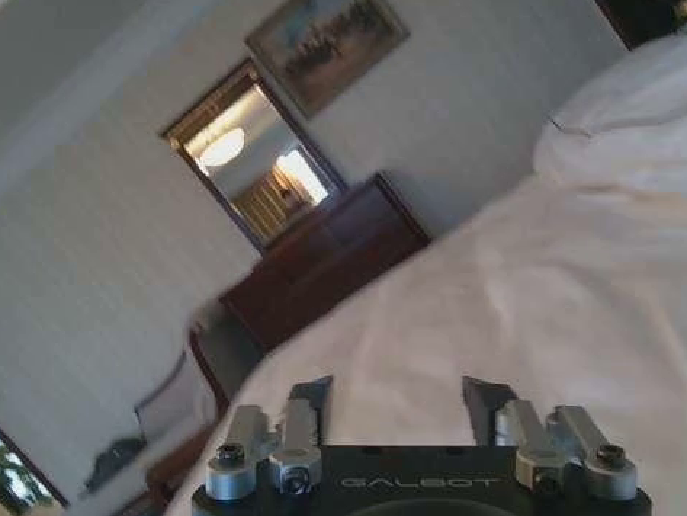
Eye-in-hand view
pixel [77, 303] observed depth: 3.87 m
depth of pixel [70, 80]: 3.47 m
pixel [352, 156] depth: 3.51 m
proximity winner pixel [170, 246] vs pixel [299, 230]: Pixel [299, 230]
pixel [352, 156] distance from pixel [398, 262]: 0.79 m
